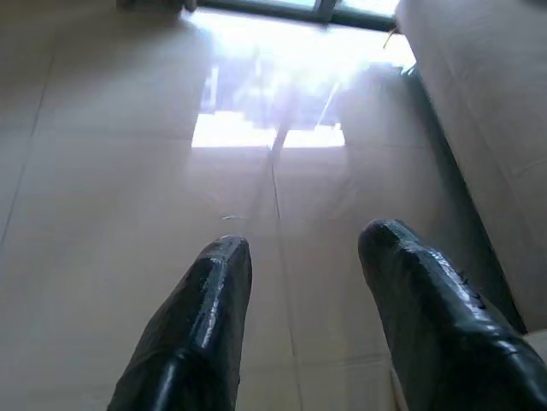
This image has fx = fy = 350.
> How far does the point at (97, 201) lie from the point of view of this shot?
Estimated at 0.805 metres.
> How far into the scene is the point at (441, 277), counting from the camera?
0.067 metres, roughly.
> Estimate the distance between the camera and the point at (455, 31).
The camera is 0.903 metres from the point at (455, 31).
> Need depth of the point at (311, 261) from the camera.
0.813 metres from the camera.
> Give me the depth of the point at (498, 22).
About 0.880 metres from the camera.
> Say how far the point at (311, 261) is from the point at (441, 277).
Straight line: 0.757 metres.
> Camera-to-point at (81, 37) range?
Its depth is about 0.956 metres.
